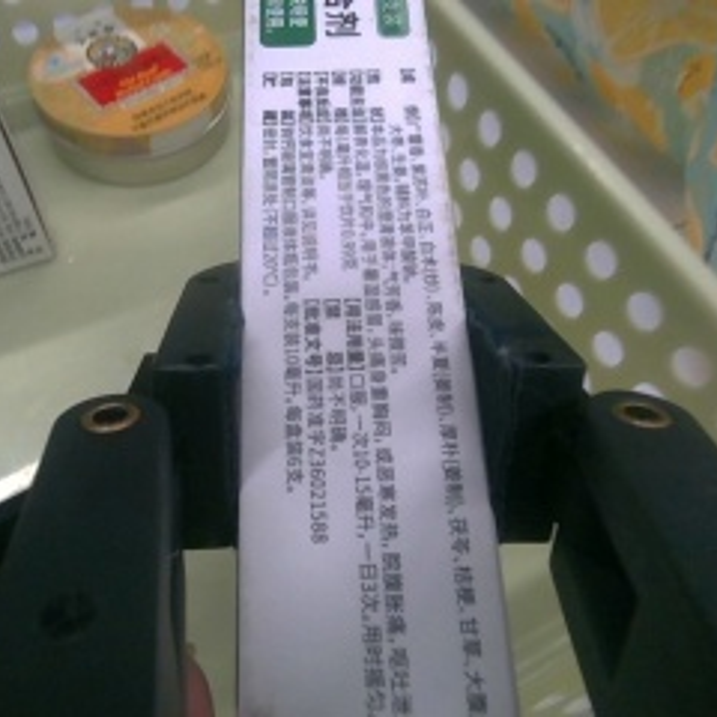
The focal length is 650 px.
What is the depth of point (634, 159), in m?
0.261
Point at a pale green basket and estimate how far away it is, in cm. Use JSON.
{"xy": [631, 282], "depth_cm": 14.0}
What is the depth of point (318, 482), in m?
0.069
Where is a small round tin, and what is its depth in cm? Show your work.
Pixel: (123, 91)
Opposite edges: (34, 97), (225, 97)
Apparent size = 225 - 34 = 191 px
Actual size ≈ 6.6 cm
Distance = focal length × actual size / apparent size = 650 × 6.6 / 191 = 22.5 cm
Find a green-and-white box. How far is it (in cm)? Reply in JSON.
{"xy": [354, 371], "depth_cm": 7.2}
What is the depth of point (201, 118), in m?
0.224
